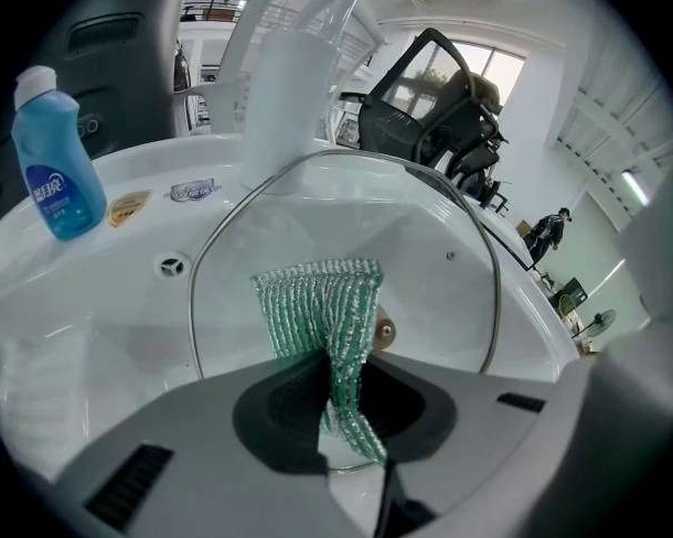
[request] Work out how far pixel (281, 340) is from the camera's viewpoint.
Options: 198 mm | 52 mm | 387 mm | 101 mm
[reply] 101 mm
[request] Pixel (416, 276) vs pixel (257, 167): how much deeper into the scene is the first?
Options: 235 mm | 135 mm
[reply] 135 mm
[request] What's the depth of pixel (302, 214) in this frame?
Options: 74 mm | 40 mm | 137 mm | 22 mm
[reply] 137 mm
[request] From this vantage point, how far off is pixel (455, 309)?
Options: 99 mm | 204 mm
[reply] 204 mm
